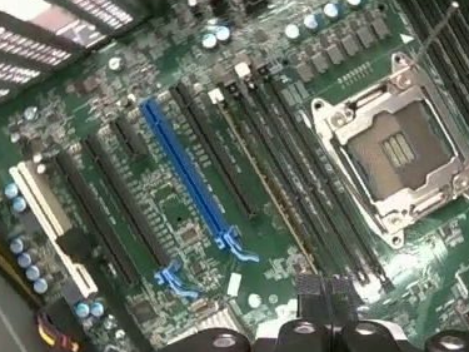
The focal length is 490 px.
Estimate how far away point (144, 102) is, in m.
0.286
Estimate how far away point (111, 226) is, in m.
0.297
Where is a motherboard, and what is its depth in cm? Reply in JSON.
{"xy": [322, 109], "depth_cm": 29.8}
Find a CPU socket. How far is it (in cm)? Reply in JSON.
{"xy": [392, 139], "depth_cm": 29.7}
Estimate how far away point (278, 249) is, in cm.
29.9
